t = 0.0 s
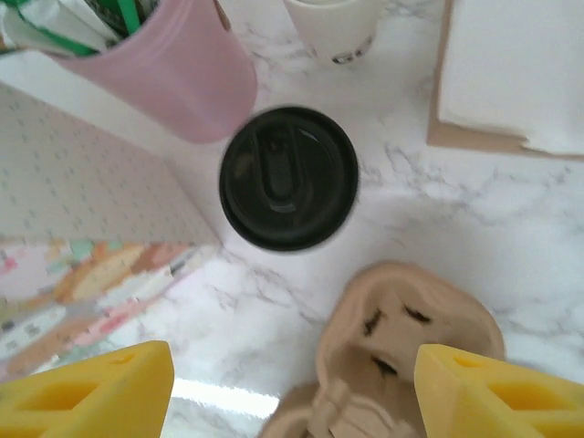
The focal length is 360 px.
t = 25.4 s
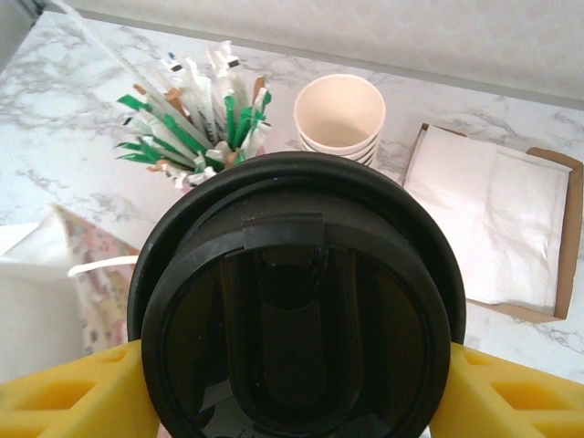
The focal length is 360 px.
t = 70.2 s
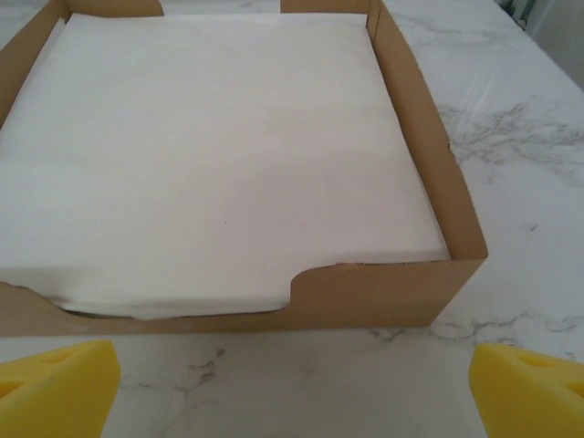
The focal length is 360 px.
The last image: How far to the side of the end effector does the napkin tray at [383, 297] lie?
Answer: 32 mm to the right.
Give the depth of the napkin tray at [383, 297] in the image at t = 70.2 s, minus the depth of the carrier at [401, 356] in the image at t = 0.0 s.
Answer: -141 mm.
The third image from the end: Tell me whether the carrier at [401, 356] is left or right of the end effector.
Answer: Right.
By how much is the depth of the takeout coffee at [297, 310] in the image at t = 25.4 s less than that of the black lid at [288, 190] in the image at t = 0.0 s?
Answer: 119 mm.
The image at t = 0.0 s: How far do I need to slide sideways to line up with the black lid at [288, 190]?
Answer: 3 mm to the left.
